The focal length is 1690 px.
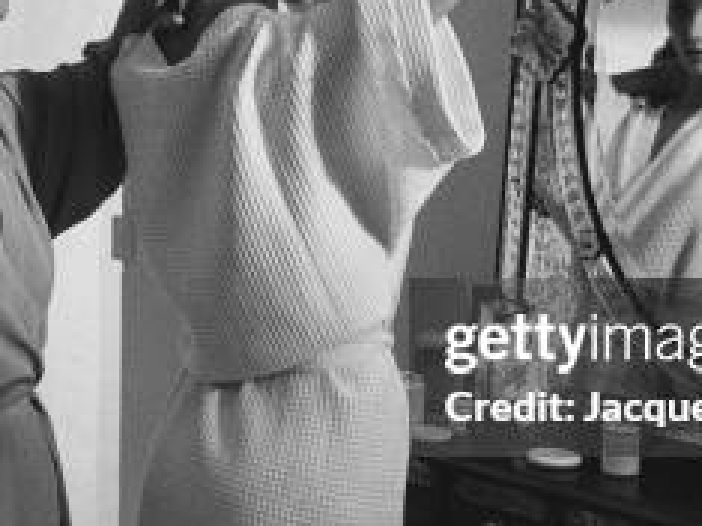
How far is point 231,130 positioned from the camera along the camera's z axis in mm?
1687

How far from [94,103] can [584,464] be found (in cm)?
105

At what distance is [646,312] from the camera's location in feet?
9.02

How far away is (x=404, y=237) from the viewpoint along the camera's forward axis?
1745 mm

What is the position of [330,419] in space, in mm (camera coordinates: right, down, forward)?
(-22, 159, 1732)

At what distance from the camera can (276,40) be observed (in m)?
1.68

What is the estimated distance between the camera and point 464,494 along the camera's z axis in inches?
105

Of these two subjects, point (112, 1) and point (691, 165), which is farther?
point (112, 1)

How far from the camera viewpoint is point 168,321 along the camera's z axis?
3.82 metres

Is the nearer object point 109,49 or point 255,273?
point 255,273

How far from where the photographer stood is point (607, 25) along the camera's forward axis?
110 inches

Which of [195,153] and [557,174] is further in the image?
[557,174]

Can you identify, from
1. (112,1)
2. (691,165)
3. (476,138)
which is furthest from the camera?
(112,1)

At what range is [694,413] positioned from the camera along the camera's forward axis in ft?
8.78

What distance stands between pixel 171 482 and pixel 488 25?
1.50 metres

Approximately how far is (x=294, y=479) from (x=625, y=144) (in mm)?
1226

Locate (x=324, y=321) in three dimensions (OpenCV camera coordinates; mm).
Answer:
(-27, 58, 1710)

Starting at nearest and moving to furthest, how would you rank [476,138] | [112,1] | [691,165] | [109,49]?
1. [476,138]
2. [109,49]
3. [691,165]
4. [112,1]

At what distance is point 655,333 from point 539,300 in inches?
9.4

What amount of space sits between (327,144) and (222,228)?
0.14m

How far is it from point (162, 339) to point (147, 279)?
14 centimetres

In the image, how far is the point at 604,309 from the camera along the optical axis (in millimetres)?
2806

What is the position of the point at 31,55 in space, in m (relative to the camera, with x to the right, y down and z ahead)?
(-0.84, -0.55, 4.41)
